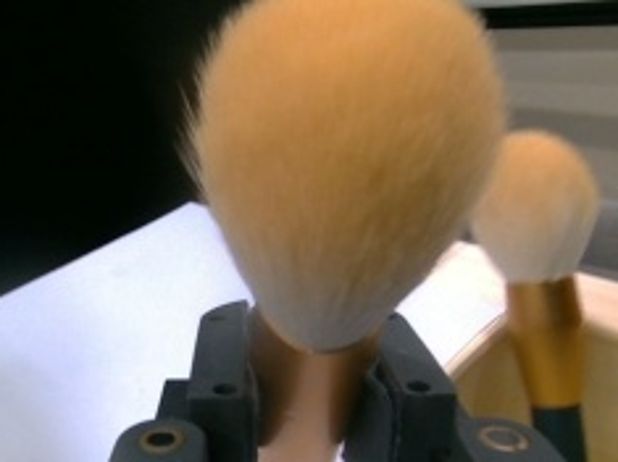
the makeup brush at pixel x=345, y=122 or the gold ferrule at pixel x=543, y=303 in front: the makeup brush
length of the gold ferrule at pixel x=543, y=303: 4.4 centimetres
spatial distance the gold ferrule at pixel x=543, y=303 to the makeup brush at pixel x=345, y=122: 16.7 centimetres
